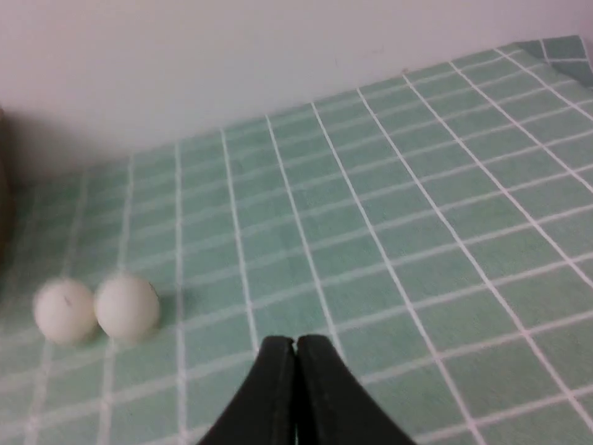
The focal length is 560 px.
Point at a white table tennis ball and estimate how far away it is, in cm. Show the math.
Position in the image: (64, 316)
Endpoints: (59, 279), (69, 343)
Apparent size = sqrt((69 - 59)^2 + (343 - 279)^2) = 65 px
True size ≈ 4.3 cm
Depth = focal length * true size / apparent size = 560 * 4.3 / 65 = 37.0 cm
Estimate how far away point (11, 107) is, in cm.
53.6
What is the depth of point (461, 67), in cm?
55.6
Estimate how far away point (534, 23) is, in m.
0.563
